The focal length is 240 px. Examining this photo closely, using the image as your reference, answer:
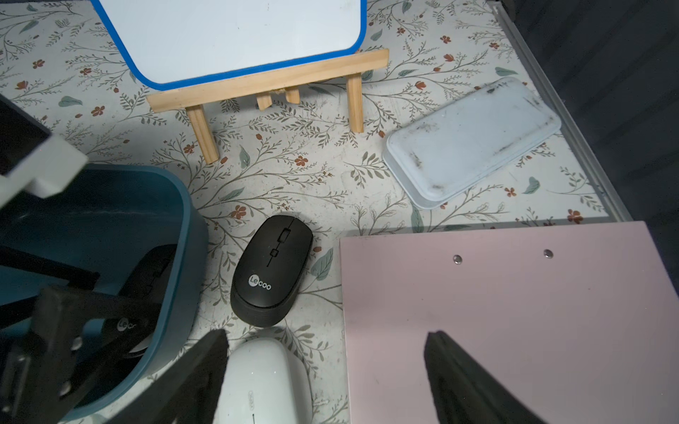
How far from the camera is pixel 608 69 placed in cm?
32.9

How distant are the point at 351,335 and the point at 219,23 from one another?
0.266 m

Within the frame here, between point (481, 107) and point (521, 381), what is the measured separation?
26.2 centimetres

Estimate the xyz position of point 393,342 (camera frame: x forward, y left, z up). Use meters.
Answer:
(0.203, -0.055, -0.107)

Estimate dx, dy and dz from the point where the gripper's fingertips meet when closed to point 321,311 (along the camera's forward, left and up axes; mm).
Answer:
(130, 8, -41)

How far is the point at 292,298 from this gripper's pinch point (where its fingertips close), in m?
0.124

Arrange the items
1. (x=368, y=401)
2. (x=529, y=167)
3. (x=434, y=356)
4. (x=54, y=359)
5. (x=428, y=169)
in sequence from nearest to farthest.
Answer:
(x=434, y=356) < (x=54, y=359) < (x=368, y=401) < (x=428, y=169) < (x=529, y=167)

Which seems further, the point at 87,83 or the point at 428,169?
the point at 87,83

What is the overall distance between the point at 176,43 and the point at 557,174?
418mm

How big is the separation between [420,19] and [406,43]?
0.067 meters

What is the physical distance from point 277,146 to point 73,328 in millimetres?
229

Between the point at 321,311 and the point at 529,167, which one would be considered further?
the point at 529,167

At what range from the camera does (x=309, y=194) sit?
27.2 cm

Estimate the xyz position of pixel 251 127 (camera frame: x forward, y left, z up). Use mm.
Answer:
(307, 100, 98)

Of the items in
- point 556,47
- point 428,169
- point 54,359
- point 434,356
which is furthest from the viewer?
point 556,47

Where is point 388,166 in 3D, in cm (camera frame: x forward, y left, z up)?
(28.0, -7.0, 4.5)

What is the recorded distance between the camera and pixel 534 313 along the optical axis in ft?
0.693

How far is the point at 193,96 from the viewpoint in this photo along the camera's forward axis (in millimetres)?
214

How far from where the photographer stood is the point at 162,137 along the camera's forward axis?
0.300m

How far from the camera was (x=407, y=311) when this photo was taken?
211 mm

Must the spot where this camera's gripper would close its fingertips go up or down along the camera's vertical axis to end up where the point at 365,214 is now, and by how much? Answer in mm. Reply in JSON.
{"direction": "up", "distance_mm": 44}

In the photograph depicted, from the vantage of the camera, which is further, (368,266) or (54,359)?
(368,266)

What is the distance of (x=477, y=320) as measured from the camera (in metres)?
0.209

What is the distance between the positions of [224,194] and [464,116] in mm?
290

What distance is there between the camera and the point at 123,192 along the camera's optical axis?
232 mm

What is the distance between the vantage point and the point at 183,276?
0.596 feet

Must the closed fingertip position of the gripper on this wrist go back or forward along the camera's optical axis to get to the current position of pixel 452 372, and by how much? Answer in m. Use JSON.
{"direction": "back", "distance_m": 0.024}
